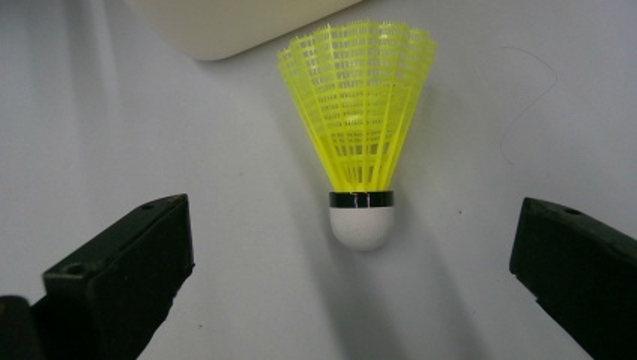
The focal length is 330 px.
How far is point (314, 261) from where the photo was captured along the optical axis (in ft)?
0.478

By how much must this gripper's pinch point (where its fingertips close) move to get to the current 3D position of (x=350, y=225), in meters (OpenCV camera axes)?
(0.005, 0.010, 0.020)

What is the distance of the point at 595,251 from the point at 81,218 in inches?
8.39

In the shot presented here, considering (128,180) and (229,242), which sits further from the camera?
(128,180)

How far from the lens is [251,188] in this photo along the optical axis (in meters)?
0.162

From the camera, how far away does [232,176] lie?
16.6 cm

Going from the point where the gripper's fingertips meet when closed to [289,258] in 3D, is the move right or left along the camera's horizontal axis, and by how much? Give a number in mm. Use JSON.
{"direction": "left", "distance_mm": 22}

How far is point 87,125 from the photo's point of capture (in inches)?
7.56

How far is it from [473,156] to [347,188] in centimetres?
6.2

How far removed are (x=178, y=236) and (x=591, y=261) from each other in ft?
0.308

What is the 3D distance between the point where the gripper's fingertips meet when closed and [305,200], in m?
0.045

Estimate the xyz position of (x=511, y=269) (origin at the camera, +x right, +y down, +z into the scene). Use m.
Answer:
(0.055, 0.025, 0.092)

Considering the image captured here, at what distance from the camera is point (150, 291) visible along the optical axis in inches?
2.78

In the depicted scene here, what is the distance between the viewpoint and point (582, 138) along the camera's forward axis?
0.467 feet

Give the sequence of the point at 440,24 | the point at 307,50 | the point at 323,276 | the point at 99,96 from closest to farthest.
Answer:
the point at 307,50 → the point at 323,276 → the point at 440,24 → the point at 99,96

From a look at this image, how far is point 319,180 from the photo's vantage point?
15.7 centimetres

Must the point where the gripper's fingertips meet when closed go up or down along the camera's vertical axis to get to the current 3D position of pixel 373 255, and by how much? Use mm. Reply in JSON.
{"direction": "down", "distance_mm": 24}

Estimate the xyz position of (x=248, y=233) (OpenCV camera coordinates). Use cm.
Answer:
(-3.3, 2.5, 15.5)

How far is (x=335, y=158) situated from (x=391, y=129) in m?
0.025

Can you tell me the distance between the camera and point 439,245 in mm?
139

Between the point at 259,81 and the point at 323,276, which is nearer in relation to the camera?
the point at 323,276

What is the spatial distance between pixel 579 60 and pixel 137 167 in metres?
0.229

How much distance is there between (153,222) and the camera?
2.92 inches

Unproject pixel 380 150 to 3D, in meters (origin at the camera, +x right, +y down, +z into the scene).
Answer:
(0.025, -0.012, 0.129)

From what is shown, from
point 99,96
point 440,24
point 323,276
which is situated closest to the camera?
point 323,276

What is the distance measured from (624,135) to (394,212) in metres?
0.104
